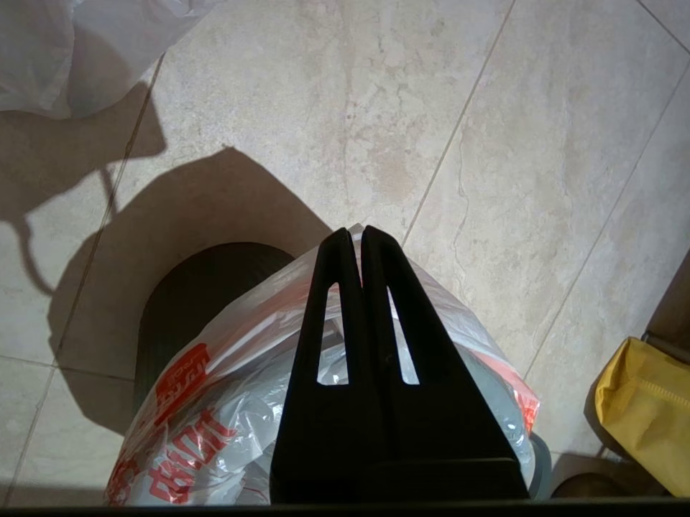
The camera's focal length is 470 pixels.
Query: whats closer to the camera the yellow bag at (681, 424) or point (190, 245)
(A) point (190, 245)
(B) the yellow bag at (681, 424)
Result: A
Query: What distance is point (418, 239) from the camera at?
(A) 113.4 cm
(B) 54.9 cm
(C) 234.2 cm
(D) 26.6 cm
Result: B
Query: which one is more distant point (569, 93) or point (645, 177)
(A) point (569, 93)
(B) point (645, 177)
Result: B
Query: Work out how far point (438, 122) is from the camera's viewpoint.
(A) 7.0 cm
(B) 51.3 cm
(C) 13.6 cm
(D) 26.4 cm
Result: B
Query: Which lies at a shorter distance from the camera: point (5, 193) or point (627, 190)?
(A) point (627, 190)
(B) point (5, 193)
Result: B
